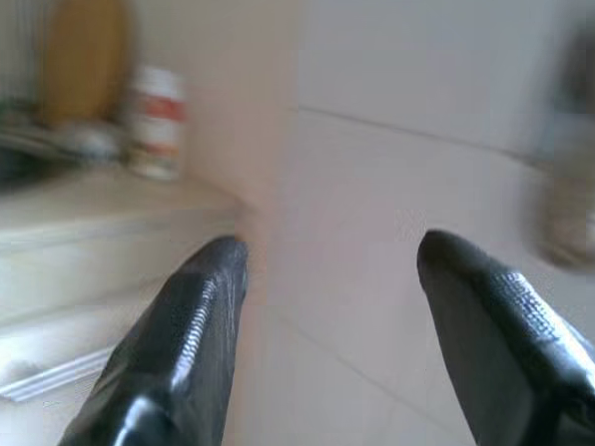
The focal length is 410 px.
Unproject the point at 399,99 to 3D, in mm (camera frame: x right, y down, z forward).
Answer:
(84, -102, 332)

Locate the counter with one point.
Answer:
(100, 211)

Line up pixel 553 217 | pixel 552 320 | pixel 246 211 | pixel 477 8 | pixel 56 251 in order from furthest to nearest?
pixel 246 211, pixel 56 251, pixel 477 8, pixel 553 217, pixel 552 320

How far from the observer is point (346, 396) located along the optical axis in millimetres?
403

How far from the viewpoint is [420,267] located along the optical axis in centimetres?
10.3

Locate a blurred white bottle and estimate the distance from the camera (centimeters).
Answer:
(158,123), 47.8 centimeters

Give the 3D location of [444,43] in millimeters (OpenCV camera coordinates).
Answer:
(110, -135, 301)

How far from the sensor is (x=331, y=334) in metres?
0.407

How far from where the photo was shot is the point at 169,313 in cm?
6.4

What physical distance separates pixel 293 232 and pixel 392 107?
16.5cm

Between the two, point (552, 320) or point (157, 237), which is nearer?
point (552, 320)

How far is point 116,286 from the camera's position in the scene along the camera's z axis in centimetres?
38.3

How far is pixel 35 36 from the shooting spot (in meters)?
0.804

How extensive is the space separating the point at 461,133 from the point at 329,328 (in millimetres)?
223

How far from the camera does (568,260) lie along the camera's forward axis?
0.222 metres

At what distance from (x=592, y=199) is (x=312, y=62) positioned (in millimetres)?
267

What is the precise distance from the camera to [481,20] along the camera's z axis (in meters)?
0.281

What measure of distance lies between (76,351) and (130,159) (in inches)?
11.63

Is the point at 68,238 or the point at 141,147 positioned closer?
the point at 68,238
